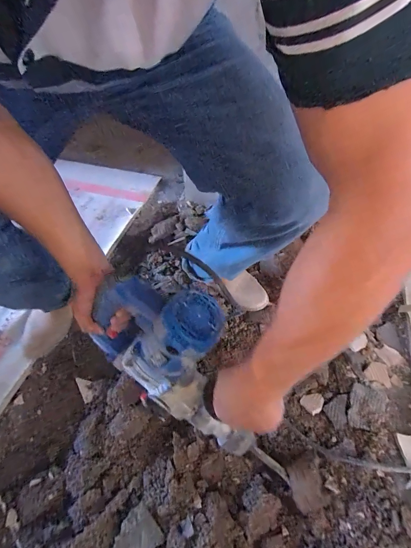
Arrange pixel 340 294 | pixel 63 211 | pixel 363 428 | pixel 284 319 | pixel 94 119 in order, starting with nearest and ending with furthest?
pixel 340 294 < pixel 284 319 < pixel 63 211 < pixel 363 428 < pixel 94 119

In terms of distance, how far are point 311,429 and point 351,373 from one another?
13.8 centimetres

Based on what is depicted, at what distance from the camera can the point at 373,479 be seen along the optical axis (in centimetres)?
46.6

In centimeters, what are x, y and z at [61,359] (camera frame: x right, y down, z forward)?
(-31.2, 18.4, 61.3)

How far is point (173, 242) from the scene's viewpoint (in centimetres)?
78.7

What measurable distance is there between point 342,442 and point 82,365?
53.0 cm

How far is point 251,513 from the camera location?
1.484 feet

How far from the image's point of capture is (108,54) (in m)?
0.192

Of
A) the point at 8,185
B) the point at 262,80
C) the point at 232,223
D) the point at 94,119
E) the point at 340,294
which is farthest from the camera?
the point at 94,119

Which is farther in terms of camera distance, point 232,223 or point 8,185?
point 232,223

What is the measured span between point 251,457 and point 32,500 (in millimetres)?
378

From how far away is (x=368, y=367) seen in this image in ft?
1.883

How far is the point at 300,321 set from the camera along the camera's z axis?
0.246m

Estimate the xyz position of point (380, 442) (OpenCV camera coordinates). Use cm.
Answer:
(30.6, 29.6, 50.1)

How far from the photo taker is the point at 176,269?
2.410 ft

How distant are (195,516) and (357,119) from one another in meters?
0.553

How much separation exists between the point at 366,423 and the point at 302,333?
16.10 inches

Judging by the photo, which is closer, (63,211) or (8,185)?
(8,185)

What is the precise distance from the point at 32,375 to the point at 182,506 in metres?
0.381

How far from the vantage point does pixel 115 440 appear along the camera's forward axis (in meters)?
0.510

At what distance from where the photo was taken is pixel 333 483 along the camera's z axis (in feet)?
1.521

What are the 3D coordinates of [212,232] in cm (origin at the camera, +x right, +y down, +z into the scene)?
(1.2, -7.6, 52.2)
